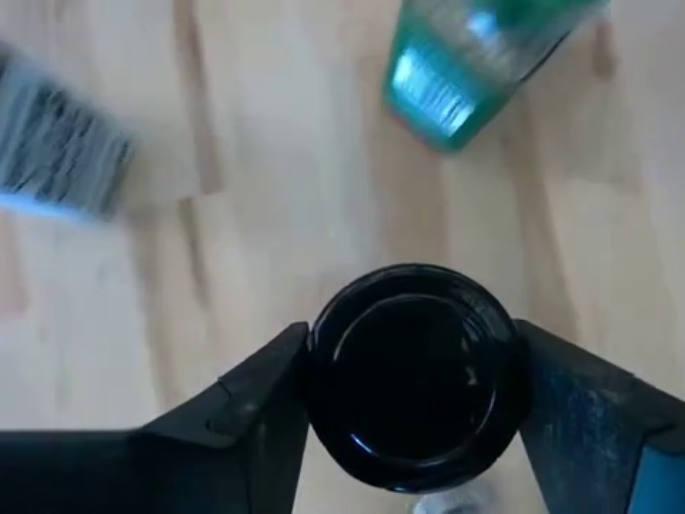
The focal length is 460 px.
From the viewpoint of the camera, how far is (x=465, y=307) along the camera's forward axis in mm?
89

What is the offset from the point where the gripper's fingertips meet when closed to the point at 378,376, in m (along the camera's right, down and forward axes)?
(-0.008, 0.003, -0.021)

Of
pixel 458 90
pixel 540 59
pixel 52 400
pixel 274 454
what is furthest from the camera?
pixel 52 400

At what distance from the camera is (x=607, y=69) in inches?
7.88

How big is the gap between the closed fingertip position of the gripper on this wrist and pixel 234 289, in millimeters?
103

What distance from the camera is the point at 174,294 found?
193 mm

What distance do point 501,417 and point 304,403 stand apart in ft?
0.124

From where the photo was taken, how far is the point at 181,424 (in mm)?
61

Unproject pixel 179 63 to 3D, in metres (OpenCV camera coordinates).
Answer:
(-0.069, -0.081, 0.197)

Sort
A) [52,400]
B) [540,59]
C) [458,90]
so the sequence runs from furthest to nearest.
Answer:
[52,400], [458,90], [540,59]

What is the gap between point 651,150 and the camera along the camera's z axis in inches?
7.82

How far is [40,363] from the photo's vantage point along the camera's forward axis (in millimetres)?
191

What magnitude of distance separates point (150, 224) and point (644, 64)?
0.227 metres

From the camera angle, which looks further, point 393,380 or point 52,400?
point 52,400

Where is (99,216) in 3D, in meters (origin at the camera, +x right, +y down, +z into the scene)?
(-0.096, -0.016, 0.187)

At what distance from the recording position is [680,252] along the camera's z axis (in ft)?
0.646

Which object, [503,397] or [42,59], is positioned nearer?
[503,397]

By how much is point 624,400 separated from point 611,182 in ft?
0.538

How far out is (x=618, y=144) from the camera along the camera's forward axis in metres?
0.199

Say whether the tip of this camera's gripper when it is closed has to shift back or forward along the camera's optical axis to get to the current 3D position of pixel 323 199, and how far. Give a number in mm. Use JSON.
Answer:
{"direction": "forward", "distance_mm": 87}

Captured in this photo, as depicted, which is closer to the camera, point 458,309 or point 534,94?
point 458,309

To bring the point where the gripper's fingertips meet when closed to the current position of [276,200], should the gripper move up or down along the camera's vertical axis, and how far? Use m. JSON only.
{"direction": "up", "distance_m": 0.044}

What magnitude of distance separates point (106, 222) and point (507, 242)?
0.168m

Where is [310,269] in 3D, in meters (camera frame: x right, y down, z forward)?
(-0.013, 0.005, 0.194)

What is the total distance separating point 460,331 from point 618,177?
156mm

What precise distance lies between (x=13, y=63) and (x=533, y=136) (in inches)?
7.25

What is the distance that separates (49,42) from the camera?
19.7 cm
